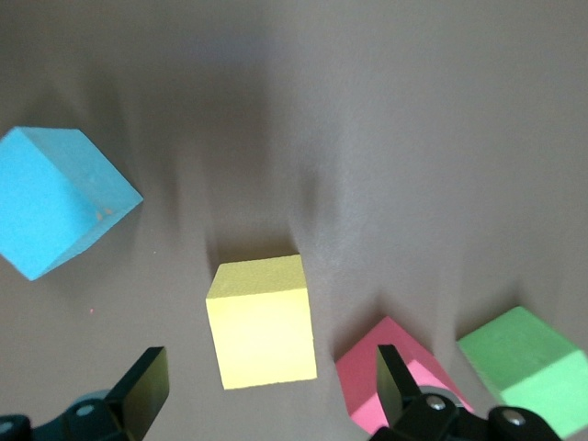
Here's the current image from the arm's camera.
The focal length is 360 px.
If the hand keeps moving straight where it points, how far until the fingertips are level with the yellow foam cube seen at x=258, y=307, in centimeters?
4.3 centimeters along the approach axis.
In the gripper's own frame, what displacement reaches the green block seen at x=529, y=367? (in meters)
Shift 0.169 meters right, 0.047 meters down and 0.068 meters forward.
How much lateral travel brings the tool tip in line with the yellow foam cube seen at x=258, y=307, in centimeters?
1.0 centimeters left.
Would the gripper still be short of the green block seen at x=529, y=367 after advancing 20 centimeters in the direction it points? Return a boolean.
False
